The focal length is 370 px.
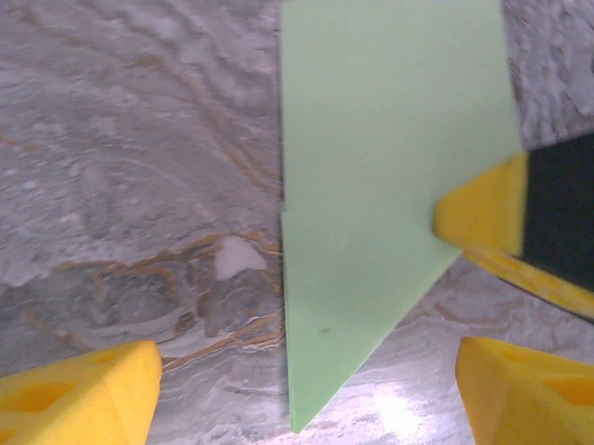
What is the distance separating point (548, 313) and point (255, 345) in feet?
0.574

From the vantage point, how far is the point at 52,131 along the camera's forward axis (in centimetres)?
13.9

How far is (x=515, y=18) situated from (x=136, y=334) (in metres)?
0.282

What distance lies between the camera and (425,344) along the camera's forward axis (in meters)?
0.183

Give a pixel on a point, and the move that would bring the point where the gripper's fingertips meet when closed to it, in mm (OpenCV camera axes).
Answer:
[303,400], offset (0, 44, 67)

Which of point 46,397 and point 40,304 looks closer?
point 46,397

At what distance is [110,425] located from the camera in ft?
0.234

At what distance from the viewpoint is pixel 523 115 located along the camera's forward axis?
0.737 ft

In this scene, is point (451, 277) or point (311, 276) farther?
point (451, 277)

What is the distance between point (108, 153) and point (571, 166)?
0.163m

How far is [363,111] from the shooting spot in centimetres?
18.6

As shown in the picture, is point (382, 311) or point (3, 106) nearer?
point (3, 106)

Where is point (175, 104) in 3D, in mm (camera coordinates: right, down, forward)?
(-54, -51, 156)

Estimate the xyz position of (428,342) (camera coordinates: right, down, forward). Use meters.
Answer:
(0.064, 0.061, 0.184)

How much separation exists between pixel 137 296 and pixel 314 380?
0.275ft

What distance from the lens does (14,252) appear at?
0.131 metres

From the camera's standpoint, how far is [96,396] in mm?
67

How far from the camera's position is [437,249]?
0.628 ft
